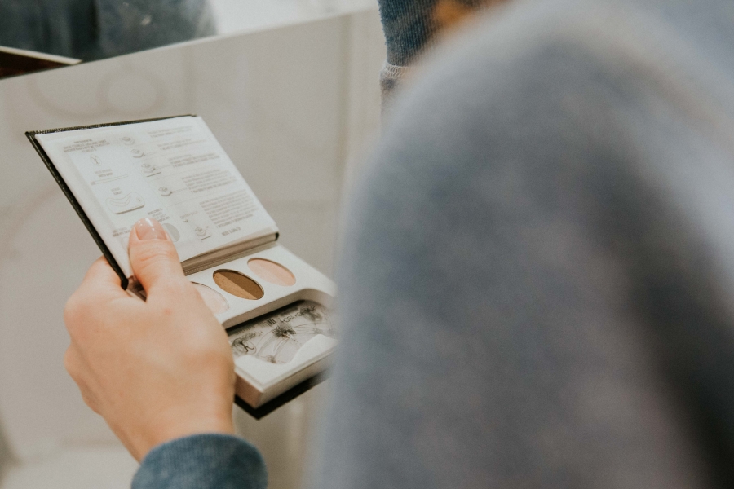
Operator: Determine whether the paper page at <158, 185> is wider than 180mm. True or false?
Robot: false
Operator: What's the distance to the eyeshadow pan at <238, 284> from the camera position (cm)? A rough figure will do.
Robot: around 30cm
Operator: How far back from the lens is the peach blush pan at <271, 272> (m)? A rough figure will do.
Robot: around 0.32m
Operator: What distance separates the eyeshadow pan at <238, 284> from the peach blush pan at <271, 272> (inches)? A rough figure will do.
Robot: around 1in
